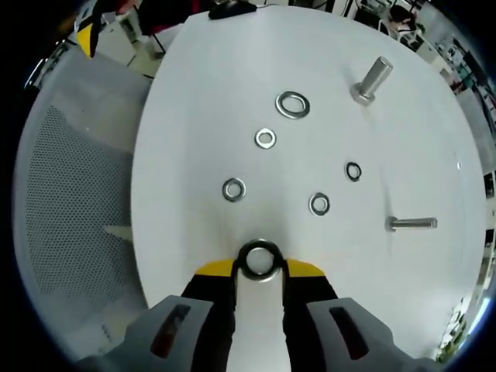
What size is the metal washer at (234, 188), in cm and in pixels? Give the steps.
True size: about 1.9 cm
Edge pixels: (234, 177), (234, 201)
Apparent size = 201 - 177 = 24 px
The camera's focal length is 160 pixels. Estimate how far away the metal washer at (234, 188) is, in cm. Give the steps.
Distance = focal length * true size / apparent size = 160 * 1.9 / 24 = 12.7 cm
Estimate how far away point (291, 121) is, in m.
0.14
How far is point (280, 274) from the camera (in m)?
0.12
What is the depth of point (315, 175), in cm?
13.1
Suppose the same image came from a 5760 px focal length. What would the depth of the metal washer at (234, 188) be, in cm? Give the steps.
Distance = focal length * true size / apparent size = 5760 * 1.9 / 24 = 456.0 cm
